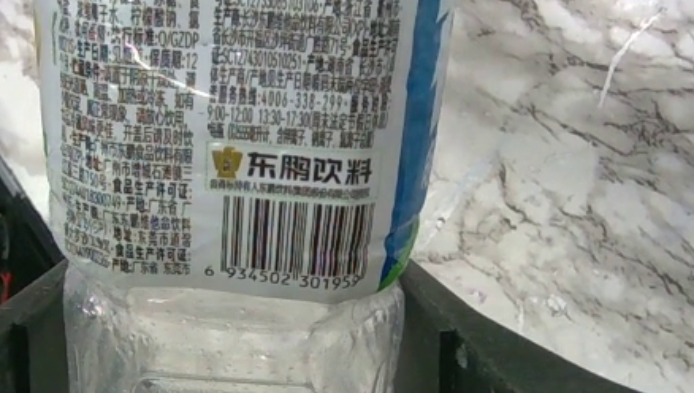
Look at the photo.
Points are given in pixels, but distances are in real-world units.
Could you work out the distance between point (83, 92) and point (615, 168)?
The distance separating point (83, 92) and point (615, 168) is roughly 24.3 centimeters.
Is point (596, 238) less than 40 centimeters away from where the picture was taken? True or false?
True
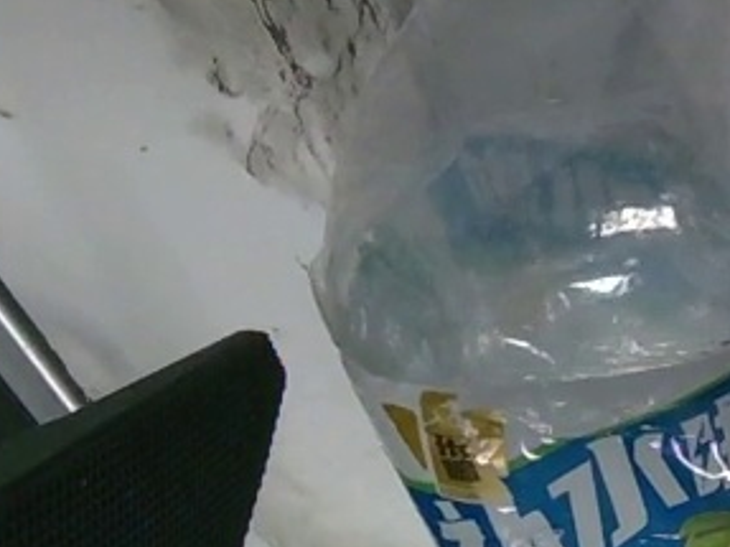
Could you work out the distance between point (52, 517) and point (301, 342)?
The distance separating point (52, 517) and point (301, 342) is roughly 11.7 centimeters.
Is point (301, 342) less than 10 centimeters away from where the picture was taken? True or false?
False
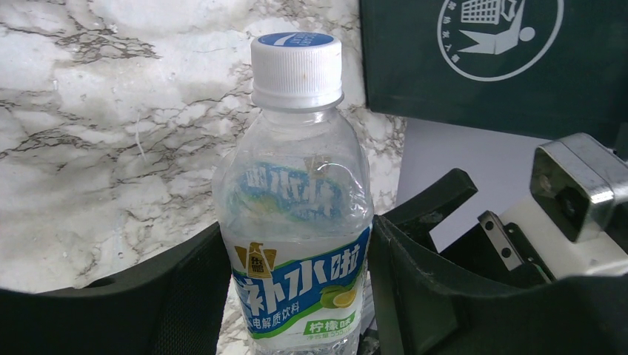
Could you work out the distance between point (359, 126) and point (513, 115)?
The distance separating point (359, 126) and point (513, 115) is roughly 23.1 centimeters.
Is point (414, 83) less than 70 centimeters away from where the picture was taken? True or false?
True
